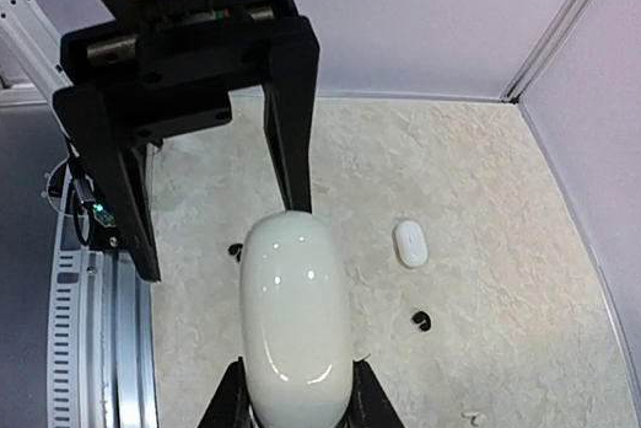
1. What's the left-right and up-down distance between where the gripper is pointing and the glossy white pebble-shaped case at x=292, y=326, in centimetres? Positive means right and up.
[-0.2, 2.8]
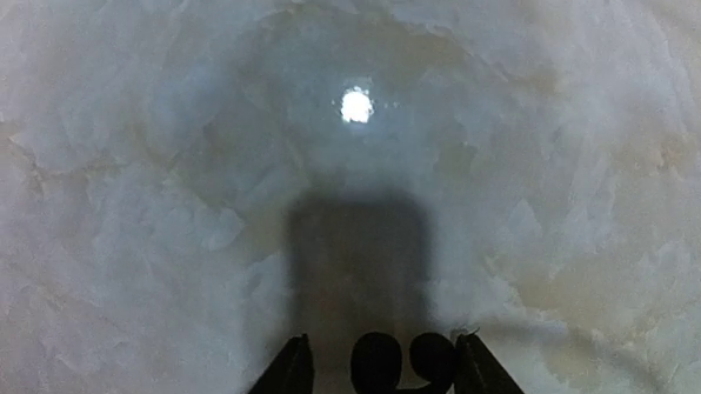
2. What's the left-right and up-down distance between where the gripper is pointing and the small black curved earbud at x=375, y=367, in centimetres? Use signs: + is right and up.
[-0.2, -0.4]
